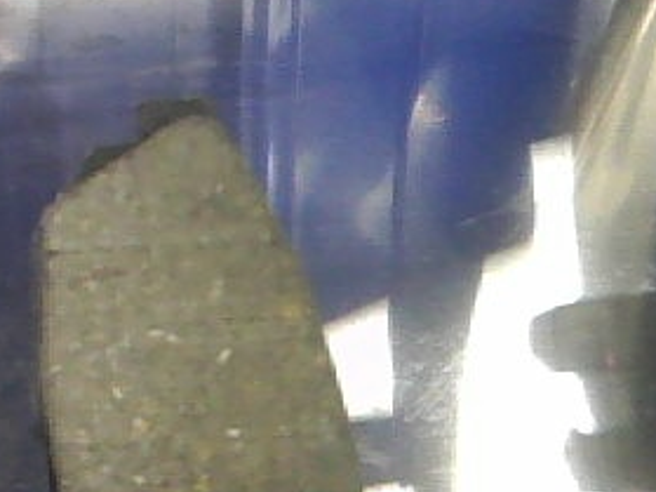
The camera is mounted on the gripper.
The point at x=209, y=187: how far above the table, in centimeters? 23.9
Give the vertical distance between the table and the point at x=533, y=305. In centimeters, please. 0.0
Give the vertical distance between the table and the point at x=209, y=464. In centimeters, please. 23.3
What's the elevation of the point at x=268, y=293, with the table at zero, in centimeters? 23.7
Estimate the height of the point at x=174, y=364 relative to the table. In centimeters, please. 23.5
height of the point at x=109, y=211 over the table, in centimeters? 23.7
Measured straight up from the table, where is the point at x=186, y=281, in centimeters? 23.6
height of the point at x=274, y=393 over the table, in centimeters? 23.6
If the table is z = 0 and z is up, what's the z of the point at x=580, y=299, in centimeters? 0.0
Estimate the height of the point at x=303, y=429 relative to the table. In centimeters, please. 23.5
